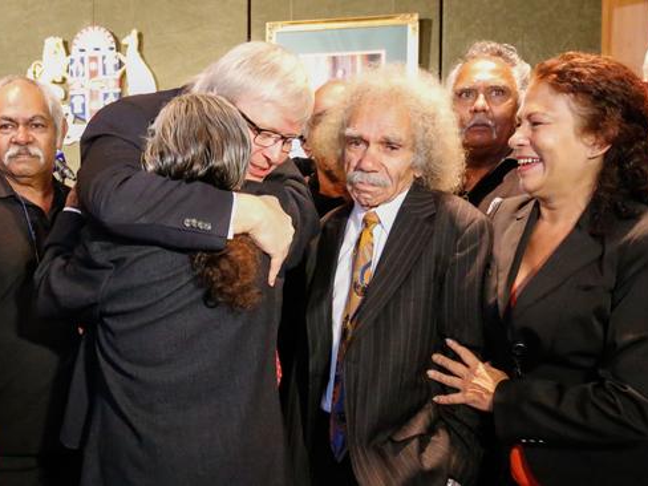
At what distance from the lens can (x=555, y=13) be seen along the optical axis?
480cm

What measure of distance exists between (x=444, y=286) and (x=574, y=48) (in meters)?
3.32

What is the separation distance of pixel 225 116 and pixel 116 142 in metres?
0.40

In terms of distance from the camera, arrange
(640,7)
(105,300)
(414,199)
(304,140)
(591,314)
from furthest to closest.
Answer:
(640,7)
(304,140)
(414,199)
(591,314)
(105,300)

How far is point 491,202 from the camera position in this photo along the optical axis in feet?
9.02

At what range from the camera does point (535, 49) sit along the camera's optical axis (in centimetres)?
483

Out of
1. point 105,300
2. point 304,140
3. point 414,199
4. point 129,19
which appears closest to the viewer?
point 105,300

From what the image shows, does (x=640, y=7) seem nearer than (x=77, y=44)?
Yes

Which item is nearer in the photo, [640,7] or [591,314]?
[591,314]

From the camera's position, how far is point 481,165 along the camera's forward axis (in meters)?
3.24

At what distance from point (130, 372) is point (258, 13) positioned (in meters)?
4.36

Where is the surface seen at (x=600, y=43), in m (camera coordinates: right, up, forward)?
(1.73, 1.25, 4.75)

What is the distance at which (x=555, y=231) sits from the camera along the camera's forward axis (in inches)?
79.6

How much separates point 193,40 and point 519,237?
13.4 ft

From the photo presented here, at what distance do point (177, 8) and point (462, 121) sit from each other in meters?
3.14

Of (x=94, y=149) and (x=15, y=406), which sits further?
(x=15, y=406)

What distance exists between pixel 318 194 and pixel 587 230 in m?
1.34

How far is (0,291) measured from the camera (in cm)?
239

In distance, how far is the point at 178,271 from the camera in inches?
58.9

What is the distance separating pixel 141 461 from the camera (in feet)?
4.95

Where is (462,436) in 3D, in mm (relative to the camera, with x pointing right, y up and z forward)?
(371, -518, 2030)

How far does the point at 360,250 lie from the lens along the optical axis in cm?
216

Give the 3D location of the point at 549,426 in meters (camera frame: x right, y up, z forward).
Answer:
(0.54, -0.45, 1.84)
